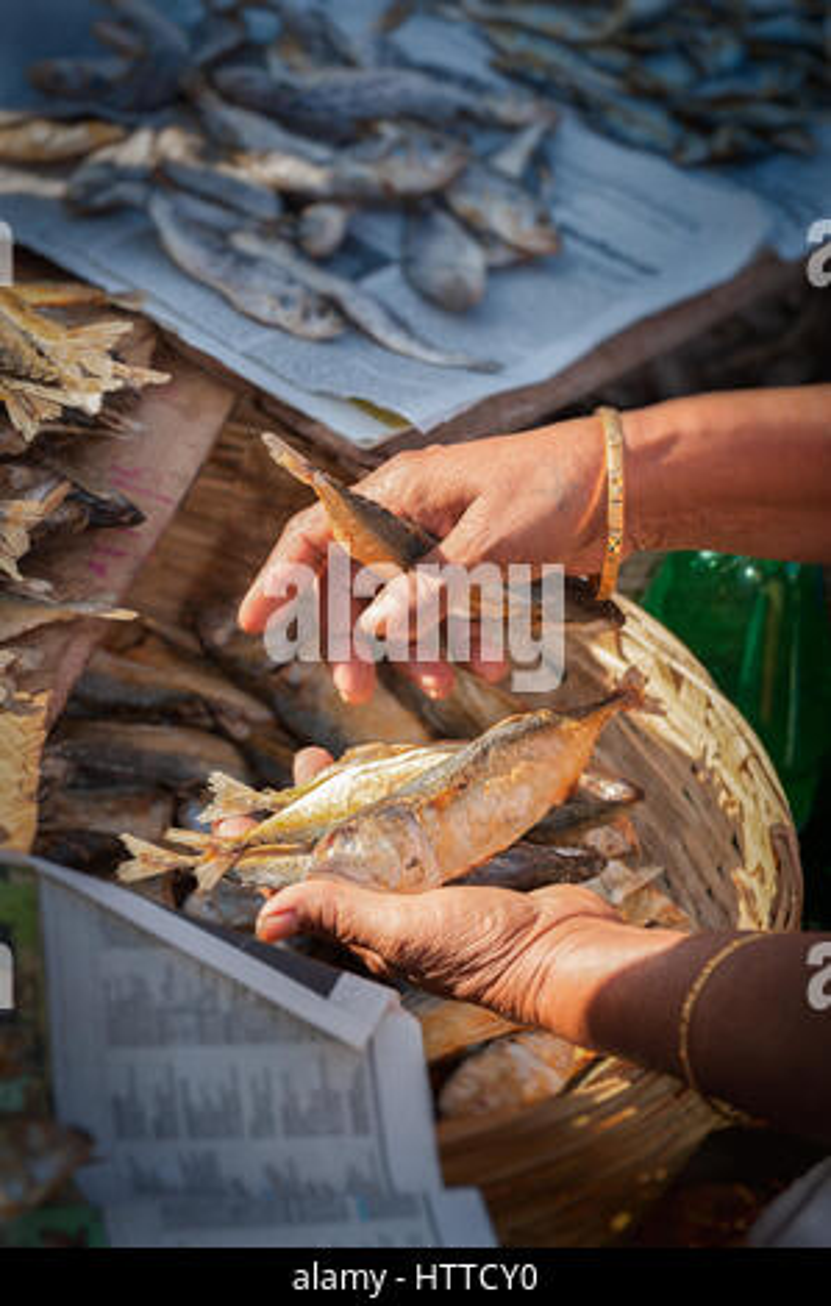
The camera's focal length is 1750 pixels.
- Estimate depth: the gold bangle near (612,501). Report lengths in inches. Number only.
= 25.9
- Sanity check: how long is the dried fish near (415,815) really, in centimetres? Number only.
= 18.4
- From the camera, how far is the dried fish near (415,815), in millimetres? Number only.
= 580
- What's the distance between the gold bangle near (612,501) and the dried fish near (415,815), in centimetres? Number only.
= 15.5
